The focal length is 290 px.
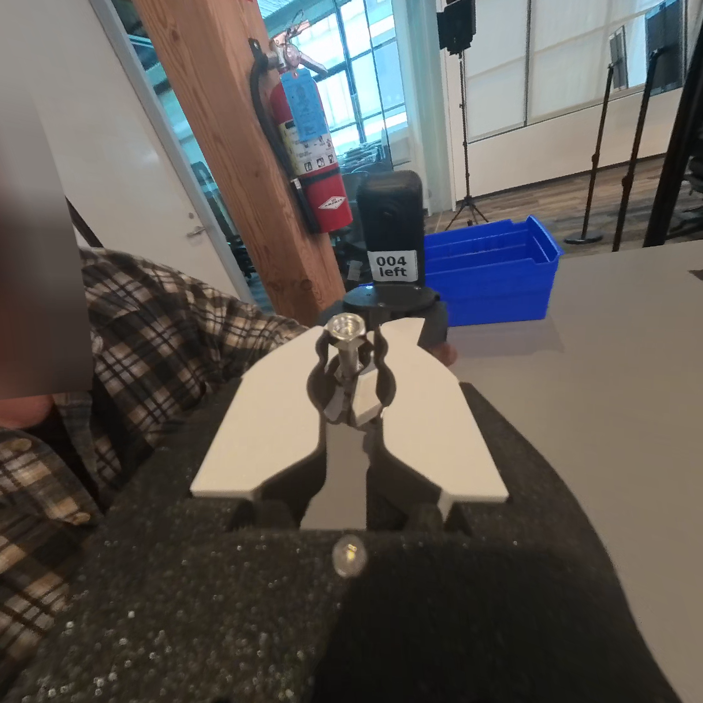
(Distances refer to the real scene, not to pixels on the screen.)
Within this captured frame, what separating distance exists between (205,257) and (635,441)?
2.43 m

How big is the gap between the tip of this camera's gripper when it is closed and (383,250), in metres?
0.12

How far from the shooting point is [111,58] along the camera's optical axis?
1620 mm

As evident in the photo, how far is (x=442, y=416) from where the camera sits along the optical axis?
0.08 meters

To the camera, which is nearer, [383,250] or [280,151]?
[383,250]

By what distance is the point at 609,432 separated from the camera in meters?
0.28

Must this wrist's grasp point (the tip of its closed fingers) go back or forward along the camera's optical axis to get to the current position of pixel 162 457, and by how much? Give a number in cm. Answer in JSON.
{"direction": "back", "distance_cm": 7.5}

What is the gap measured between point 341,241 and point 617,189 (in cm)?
312.7

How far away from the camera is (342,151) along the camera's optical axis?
4.38 m

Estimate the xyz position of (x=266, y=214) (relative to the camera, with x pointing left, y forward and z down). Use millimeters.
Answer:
(207, 718, -335)

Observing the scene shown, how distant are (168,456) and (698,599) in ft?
1.00

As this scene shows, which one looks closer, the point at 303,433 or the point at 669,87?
the point at 303,433

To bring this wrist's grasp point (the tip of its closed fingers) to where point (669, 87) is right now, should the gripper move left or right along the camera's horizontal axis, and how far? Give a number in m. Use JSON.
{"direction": "right", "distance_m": 1.351}

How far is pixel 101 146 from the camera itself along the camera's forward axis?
156.3cm

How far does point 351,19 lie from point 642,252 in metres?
5.02

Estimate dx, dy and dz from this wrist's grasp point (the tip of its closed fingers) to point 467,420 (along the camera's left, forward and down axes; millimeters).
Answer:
(-31, -63, 28)

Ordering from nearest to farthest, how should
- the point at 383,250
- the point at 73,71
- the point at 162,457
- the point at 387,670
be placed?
the point at 387,670 < the point at 162,457 < the point at 383,250 < the point at 73,71

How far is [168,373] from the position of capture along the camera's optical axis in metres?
0.36

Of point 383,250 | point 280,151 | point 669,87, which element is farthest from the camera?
point 669,87

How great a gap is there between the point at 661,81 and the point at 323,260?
1.74 m

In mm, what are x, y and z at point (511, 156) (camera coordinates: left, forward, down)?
(-2195, 4041, -2677)

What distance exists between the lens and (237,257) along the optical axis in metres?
3.71

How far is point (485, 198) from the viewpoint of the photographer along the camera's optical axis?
14.228 ft

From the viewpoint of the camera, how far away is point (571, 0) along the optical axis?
10.608 ft

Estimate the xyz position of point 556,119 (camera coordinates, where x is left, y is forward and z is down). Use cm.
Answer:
(-258.9, 372.7, -293.1)

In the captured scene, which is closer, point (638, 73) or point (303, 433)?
point (303, 433)

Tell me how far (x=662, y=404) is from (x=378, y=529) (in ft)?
0.98
